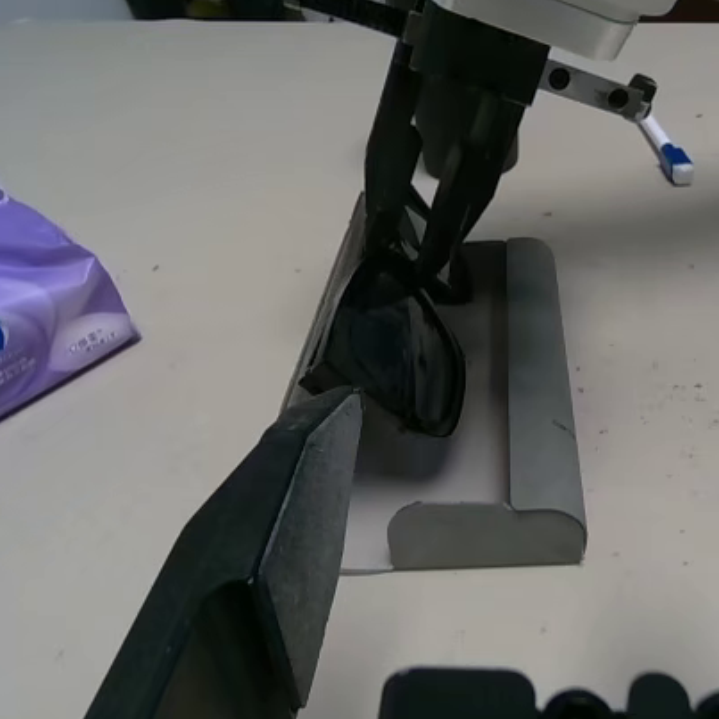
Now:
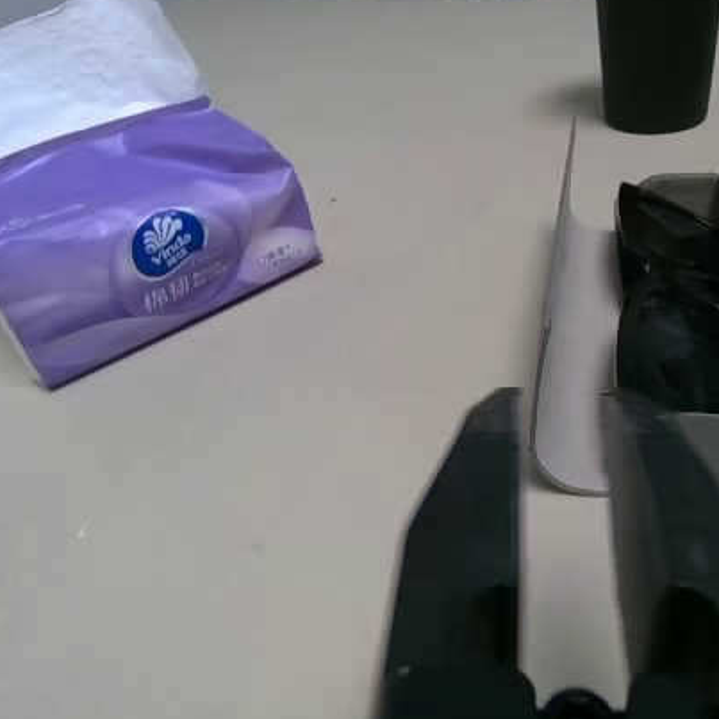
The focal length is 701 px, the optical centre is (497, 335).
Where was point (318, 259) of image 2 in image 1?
[136, 337]
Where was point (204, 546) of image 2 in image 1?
[7, 661]
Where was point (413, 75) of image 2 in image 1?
[244, 120]
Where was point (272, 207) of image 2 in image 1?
[76, 299]
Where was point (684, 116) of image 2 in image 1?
[494, 164]
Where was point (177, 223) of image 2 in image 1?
out of view
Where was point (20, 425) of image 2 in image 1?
out of view
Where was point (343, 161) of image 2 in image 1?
[167, 223]
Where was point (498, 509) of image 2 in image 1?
on the gripper
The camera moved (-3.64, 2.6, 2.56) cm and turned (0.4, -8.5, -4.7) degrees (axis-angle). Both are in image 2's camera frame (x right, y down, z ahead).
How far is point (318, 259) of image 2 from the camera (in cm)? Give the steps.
In image 1: (136, 337)
Lens distortion: small
With the camera's turn undone = (136, 337) rotated by (-0.4, 8.5, 4.7) degrees = (260, 318)
Disparity in y = 318 - 259 = 59 px
Pixels from centre = 318 - 335 = -17 px
Depth = (focal length × move down - pixels from centre × move ahead) / disparity = (701 × 2.6 - (-17) × 2.56) / 59 = (1822.6 - (-43.52)) / 59 = 1866.12 / 59 = 31.6 cm
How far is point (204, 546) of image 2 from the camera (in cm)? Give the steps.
In image 1: (7, 661)
Lens distortion: too large to triangulate
Depth by eye ≈ 18.8 cm
